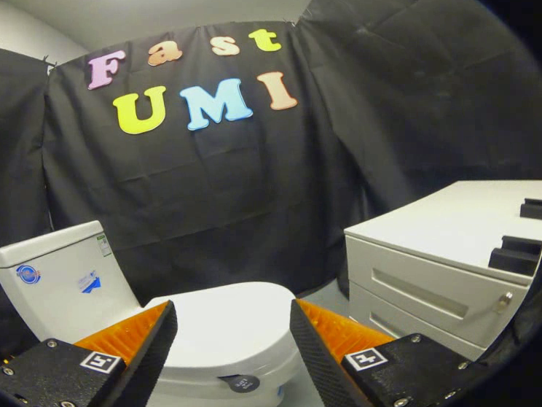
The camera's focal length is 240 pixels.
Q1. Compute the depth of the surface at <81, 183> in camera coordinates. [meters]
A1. About 0.95 m from the camera.

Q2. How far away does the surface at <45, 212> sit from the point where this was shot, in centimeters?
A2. About 83 cm.

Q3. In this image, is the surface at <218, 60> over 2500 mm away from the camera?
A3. no

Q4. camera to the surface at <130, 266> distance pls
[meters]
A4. Around 1.02 m.

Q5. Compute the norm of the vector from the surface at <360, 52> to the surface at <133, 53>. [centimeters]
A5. Looks like 134 cm.

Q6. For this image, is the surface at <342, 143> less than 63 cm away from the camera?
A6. no

